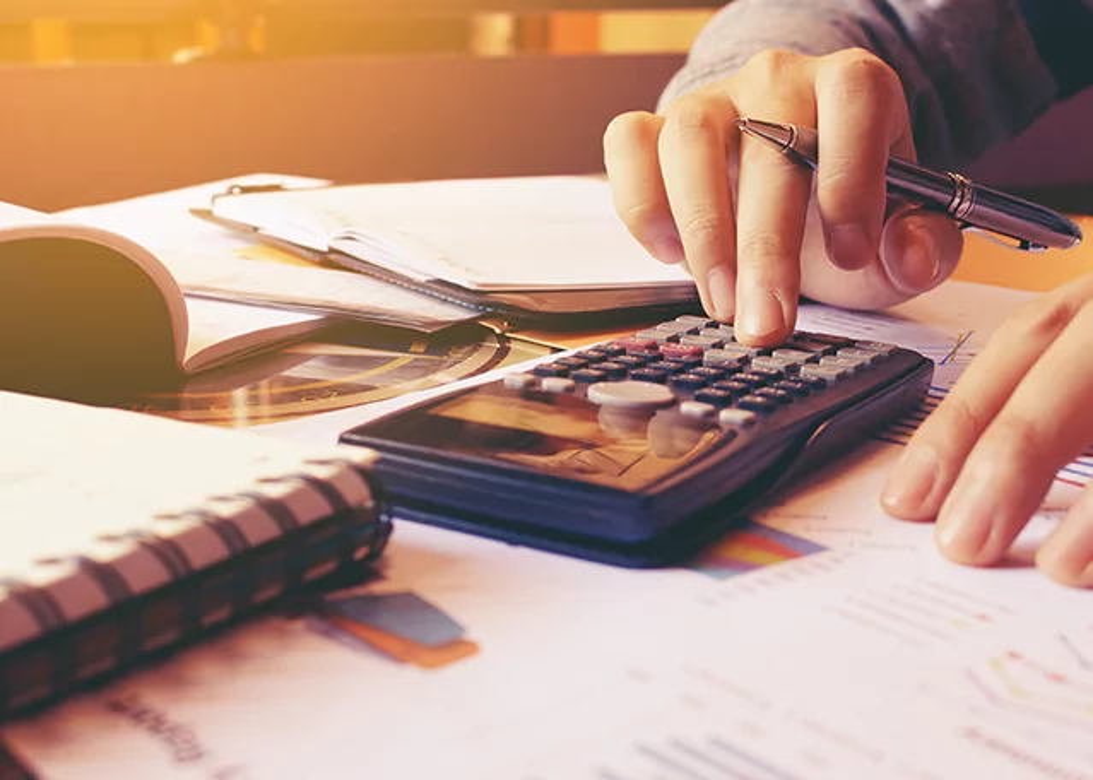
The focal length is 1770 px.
depth of the black pen
In centimeters, please. Return JSON. Answer: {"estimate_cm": 45.3}
Could you tell me how long the calculator screen is in the real world, in centimeters? Return JSON. Answer: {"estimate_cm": 6.7}
From this photo, how wide is the black pen, in centimeters? Return JSON. Answer: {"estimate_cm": 1.0}
How far does the camera sit from the calculator screen, in centimeters? Return JSON. Answer: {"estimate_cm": 34.2}
